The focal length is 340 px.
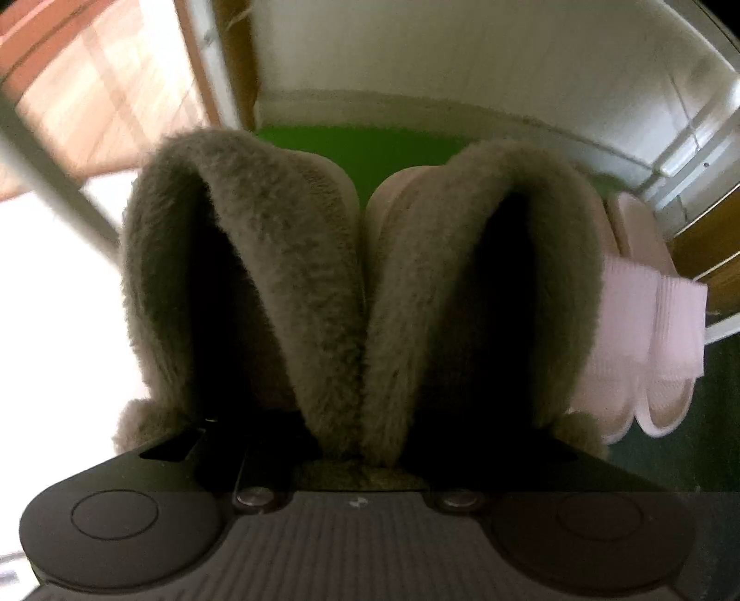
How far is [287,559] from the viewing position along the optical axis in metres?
0.041

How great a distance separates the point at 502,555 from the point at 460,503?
0.58 inches

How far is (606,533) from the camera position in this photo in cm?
3.9

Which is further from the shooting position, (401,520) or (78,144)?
(78,144)

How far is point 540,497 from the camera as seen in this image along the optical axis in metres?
0.052

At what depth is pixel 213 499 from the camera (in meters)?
0.054

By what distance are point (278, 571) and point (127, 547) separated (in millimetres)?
24

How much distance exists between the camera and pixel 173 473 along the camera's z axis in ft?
0.195

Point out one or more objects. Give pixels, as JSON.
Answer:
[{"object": "green shelf", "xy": [352, 153]}]

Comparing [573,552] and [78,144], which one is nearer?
[573,552]

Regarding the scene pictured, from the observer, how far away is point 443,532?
4.7 cm

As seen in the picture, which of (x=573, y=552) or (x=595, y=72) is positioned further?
(x=595, y=72)

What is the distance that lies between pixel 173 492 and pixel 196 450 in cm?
1.8

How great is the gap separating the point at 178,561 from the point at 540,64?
0.594 meters

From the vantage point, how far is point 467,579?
0.037m

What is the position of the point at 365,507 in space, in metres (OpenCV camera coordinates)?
(0.001, 0.033, 0.055)

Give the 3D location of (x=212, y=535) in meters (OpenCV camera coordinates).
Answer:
(-0.023, 0.035, 0.044)

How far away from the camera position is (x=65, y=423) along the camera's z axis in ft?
0.925
